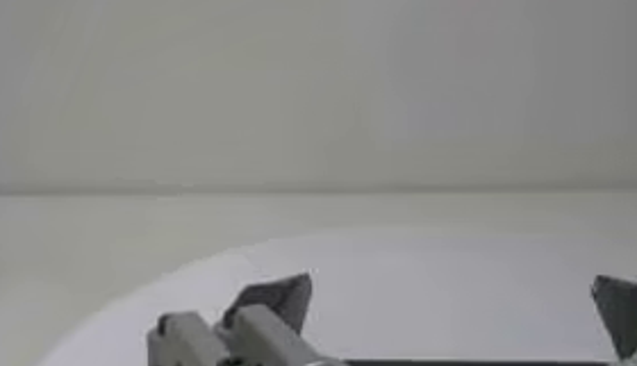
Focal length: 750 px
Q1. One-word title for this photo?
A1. Gripper

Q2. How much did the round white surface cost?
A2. I can't tell its price from the photo.

Q3. Judge whether the point at x=26, y=214 lies more than 90 centimetres away from the camera. Yes or no?
A3. No.

Q4. Could you tell me how far apart the point located at x=435, y=273 and the point at x=251, y=123 really are? Answer in a sentence.
A4. My estimate is 22.2 centimetres.

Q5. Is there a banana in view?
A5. No, there is no banana in view.

Q6. Estimate depth: the point located at x=435, y=273. Tell me briefly.
A6. 46.8 centimetres.

Q7. Give an estimate of the distance between the point at x=110, y=130 and the point at x=26, y=214. Answer in a sentence.
A7. It's about 8.8 centimetres.

